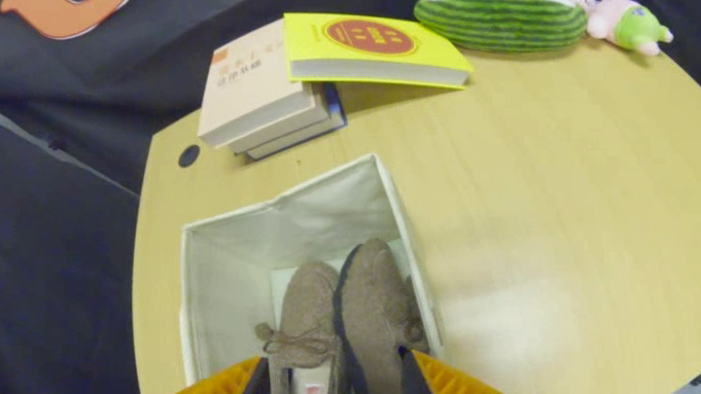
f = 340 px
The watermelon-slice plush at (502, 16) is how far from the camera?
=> The camera is 0.395 meters from the watermelon-slice plush at (502, 16).
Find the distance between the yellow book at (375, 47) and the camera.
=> The yellow book at (375, 47) sits about 0.433 meters away.
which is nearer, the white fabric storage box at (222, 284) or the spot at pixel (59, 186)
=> The white fabric storage box at (222, 284), it seems.
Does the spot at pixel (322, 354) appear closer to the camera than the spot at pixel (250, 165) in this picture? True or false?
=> True
